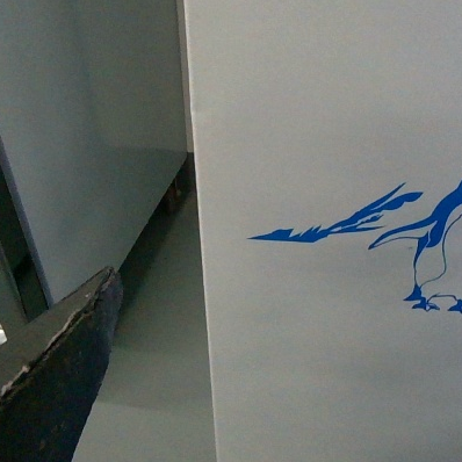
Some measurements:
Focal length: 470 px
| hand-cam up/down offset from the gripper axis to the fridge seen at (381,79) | Up by 0.002 meters. |
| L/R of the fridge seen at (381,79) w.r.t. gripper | Right. |
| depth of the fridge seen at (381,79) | 0.231 meters. |
